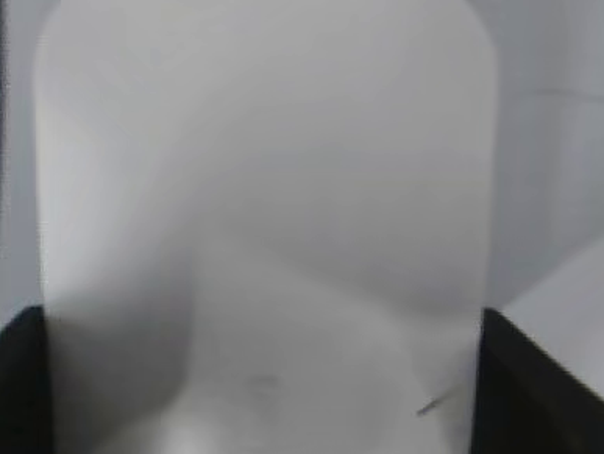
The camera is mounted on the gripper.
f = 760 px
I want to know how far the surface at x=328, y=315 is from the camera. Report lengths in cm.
Maybe 10.5 cm.
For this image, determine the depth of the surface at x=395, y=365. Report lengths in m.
Roughly 0.107 m from the viewpoint.
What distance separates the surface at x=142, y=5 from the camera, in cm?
9.6 cm, roughly.
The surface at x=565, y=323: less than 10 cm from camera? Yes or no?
no
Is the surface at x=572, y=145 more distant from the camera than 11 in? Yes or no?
no
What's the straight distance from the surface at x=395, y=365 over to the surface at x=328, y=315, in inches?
I'd say 0.5 in.
